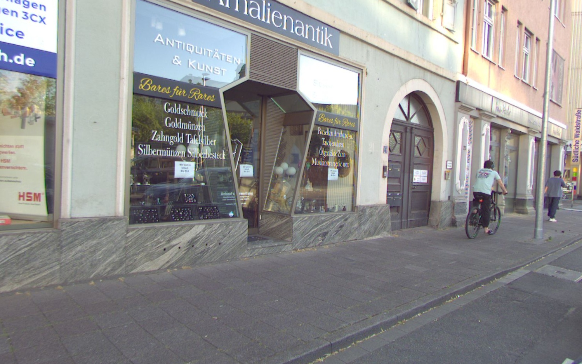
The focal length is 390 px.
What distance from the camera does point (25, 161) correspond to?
4000 mm

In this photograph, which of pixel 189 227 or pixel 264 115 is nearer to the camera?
pixel 189 227

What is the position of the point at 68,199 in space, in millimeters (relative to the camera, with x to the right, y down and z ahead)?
(-2407, 178, 4022)

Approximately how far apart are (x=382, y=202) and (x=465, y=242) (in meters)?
1.83

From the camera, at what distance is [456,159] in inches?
422

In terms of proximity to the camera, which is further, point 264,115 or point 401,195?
point 401,195

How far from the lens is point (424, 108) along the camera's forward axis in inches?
406

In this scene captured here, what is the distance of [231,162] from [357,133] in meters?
2.61

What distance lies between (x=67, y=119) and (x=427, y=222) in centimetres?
890

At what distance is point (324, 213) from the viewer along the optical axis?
6941 mm

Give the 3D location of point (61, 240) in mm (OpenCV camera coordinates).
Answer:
(-2412, 591, 3898)

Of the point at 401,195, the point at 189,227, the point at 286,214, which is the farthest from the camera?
the point at 401,195

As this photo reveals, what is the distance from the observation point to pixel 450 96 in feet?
34.2

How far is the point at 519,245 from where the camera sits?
26.9 feet

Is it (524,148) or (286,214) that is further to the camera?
(524,148)

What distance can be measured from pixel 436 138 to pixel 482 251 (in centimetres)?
388

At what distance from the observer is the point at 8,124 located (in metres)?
4.02

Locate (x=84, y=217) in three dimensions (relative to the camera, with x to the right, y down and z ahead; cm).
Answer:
(-227, 37, 408)

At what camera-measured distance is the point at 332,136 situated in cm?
817

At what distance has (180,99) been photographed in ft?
15.8

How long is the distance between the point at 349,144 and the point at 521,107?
9.34 m

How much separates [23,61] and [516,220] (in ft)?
42.1

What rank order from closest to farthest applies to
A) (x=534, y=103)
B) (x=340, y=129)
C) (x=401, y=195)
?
1. (x=340, y=129)
2. (x=401, y=195)
3. (x=534, y=103)
